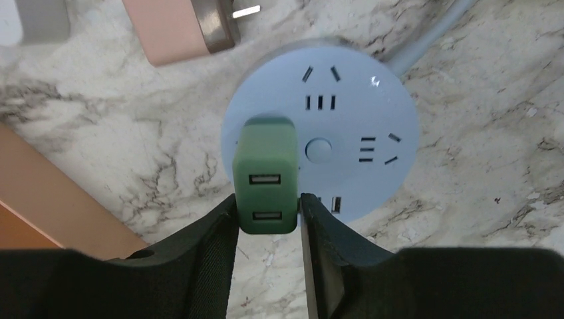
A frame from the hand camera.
(1) A person facing the same way as the camera: which side of the white power strip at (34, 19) is the round blue socket hub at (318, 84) on for them, right or left? Answer in JSON.
Solution: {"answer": "right"}
(2) Would pushing the white power strip away from the round blue socket hub send it rightward in this image? Answer in JSON.
Solution: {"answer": "no"}
(3) When handing tools across in bottom-to-top image order, which of the green plug or the white power strip passes over last? Answer in JSON.
Solution: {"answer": "the white power strip"}
